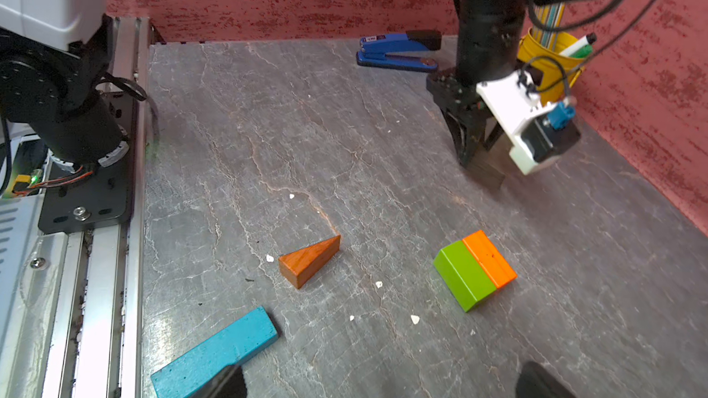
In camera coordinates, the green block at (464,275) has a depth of 30.7 cm.
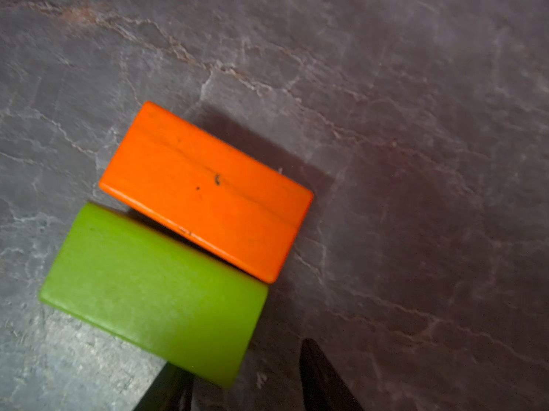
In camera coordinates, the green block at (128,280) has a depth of 7.2 cm.
